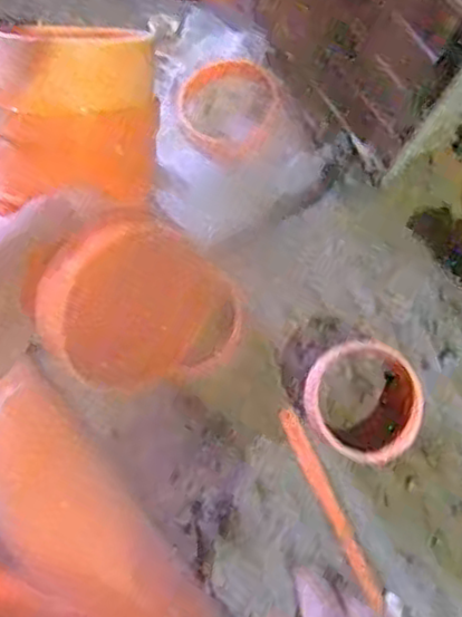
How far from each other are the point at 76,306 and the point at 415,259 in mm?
283

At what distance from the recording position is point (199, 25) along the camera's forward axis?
2.247 ft

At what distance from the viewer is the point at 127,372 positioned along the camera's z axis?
0.59m

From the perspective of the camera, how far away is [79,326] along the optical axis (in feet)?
1.86

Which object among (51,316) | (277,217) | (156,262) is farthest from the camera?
(277,217)

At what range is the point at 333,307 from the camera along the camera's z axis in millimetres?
647

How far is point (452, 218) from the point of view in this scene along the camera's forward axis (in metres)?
0.63

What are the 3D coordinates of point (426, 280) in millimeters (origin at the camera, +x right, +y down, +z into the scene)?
(164, -25, 651)

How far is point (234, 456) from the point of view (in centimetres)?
61.1

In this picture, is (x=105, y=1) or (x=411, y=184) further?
(x=105, y=1)

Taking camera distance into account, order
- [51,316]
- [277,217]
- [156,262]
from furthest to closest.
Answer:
[277,217]
[156,262]
[51,316]

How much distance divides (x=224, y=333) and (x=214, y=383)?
0.127ft

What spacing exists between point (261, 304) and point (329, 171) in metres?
0.13

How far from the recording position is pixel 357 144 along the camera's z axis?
62.2 centimetres

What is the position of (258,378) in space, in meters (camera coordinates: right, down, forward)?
(0.021, 0.052, 0.614)

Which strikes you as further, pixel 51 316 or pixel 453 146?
pixel 453 146

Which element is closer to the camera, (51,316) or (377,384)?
(51,316)

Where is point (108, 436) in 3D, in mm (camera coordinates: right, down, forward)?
(-90, 91, 592)

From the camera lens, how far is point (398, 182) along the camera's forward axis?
24.91 inches

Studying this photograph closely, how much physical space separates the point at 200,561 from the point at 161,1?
19.51 inches

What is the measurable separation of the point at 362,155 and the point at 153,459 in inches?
11.37

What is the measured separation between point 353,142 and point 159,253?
18.7 cm

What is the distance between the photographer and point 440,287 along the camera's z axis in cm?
65.0
